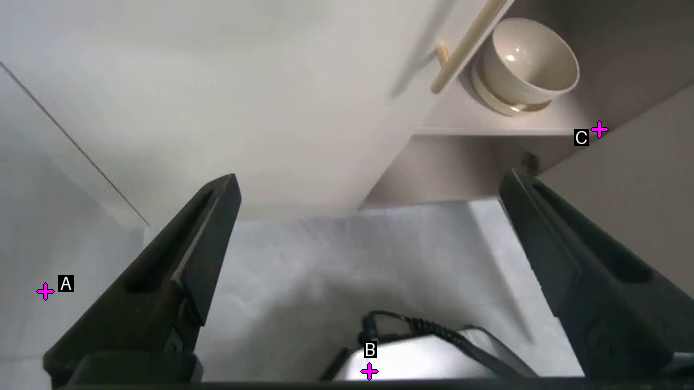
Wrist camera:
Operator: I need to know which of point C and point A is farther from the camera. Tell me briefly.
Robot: The farther one is point C.
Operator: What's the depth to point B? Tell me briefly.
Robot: I'd say 529 mm.
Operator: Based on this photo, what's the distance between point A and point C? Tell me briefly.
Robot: I get 817 mm.
